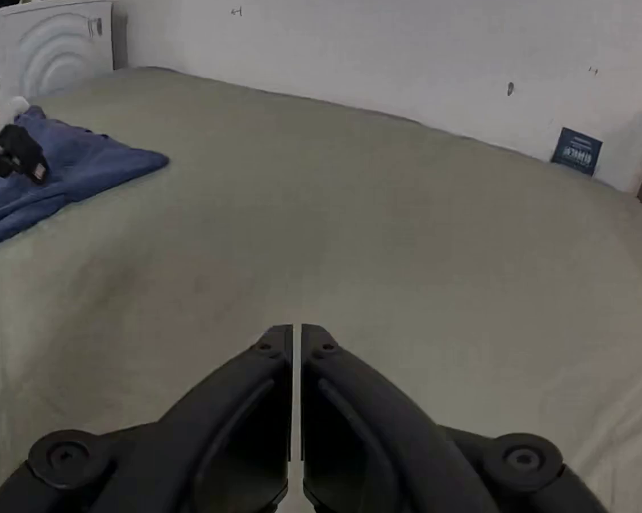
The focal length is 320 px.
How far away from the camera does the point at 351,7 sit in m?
0.786

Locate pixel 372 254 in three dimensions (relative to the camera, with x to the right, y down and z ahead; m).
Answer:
(0.064, -0.001, 0.397)

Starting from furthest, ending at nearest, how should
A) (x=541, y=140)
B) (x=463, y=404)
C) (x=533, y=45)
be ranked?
(x=541, y=140), (x=533, y=45), (x=463, y=404)

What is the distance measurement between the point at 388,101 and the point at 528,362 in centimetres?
89.4

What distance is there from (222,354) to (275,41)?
3.430 feet

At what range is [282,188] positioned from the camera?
0.482 m

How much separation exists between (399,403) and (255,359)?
0.136ft

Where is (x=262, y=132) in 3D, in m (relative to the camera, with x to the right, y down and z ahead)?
(-0.126, -0.265, 0.650)

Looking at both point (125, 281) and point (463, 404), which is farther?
point (125, 281)

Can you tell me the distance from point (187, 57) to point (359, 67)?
0.713 metres

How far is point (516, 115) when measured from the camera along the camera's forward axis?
0.841 meters

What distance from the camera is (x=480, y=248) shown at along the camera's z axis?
0.438 meters

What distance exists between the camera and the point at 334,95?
0.982m

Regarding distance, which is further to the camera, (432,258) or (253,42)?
(253,42)

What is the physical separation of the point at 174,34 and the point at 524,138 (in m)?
1.385

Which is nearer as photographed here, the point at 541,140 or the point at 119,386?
the point at 119,386

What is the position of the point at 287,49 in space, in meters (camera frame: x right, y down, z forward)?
(-0.108, -0.695, 0.927)

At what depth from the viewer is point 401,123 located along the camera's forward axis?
0.876 m

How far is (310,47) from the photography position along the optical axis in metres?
0.904

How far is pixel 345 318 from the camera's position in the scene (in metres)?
0.319

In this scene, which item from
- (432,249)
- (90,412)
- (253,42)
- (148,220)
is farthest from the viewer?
(253,42)

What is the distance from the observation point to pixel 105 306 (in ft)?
0.895

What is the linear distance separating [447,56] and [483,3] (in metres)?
0.210
